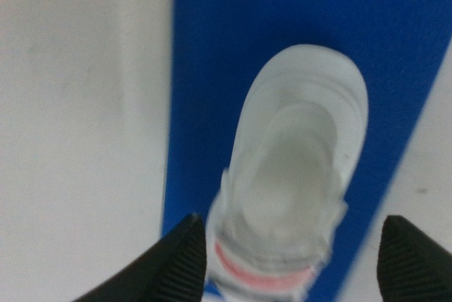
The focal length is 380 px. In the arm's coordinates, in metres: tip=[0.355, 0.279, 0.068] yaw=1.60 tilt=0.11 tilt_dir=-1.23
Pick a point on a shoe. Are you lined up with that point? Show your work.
Shoe: at (288, 201)
Going straight down, the gripper lands at: (293, 183)
Gap right in the image ≈ -0.002 m
Gap up in the image ≈ -0.009 m
Image right, in the arm's axes = (cos(yaw), sin(yaw)) = (cos(1.60), sin(1.60)) = (-0.029, 1.000)
Image up, in the arm's axes = (-sin(yaw), cos(yaw)) = (-1.000, -0.029)
Move = gap right × image right + gap up × image up = -0.002 × (-0.029, 1.000) + (-0.009) × (-1.000, -0.029) = (0.009, -0.002) m
New position = tip + move = (0.355, 0.279) + (0.009, -0.002) = (0.364, 0.277) m
Length of the move = √(0.009² + (-0.002)²) = 0.009 m
Lined up (within 0.02 m)? 0.009 < 0.02, so yes
